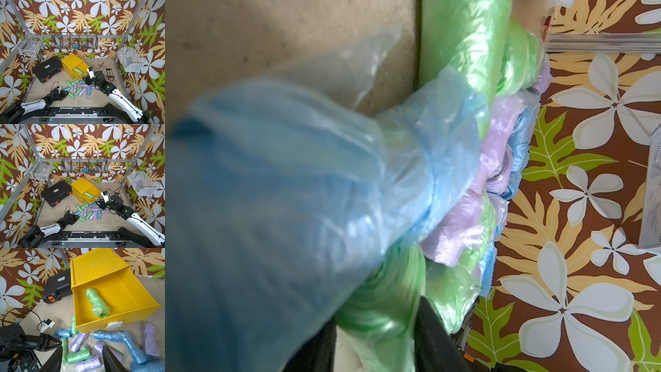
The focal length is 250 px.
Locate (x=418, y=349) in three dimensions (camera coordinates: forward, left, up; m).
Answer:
(0.088, -0.001, -0.050)

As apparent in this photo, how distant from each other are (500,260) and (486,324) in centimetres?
16.3

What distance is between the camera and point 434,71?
0.333 ft

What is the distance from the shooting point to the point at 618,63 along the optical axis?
744mm

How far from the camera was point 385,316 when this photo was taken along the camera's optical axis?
3.17 inches

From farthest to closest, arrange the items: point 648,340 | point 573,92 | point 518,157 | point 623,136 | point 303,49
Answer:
point 573,92 > point 623,136 > point 648,340 > point 518,157 > point 303,49

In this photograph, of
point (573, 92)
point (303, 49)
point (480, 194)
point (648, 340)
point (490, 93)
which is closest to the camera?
point (303, 49)

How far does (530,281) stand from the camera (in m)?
0.72

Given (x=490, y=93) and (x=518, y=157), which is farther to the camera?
(x=518, y=157)

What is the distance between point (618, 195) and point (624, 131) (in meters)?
0.15

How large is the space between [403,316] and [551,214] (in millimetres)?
741

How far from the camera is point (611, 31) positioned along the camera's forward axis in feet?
2.36

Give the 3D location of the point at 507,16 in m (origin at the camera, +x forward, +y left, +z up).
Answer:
(0.100, -0.036, 0.062)

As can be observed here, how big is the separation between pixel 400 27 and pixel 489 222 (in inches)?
6.01

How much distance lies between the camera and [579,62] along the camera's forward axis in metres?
0.78

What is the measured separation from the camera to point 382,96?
0.309 feet

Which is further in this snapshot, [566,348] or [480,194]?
[566,348]

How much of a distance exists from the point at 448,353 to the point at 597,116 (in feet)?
2.77

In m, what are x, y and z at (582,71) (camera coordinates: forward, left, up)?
(0.771, -0.471, 0.308)

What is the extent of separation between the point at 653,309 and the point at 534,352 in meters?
0.26

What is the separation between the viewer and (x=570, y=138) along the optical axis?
29.53 inches

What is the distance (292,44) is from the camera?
0.181 feet

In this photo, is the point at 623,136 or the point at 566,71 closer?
the point at 623,136
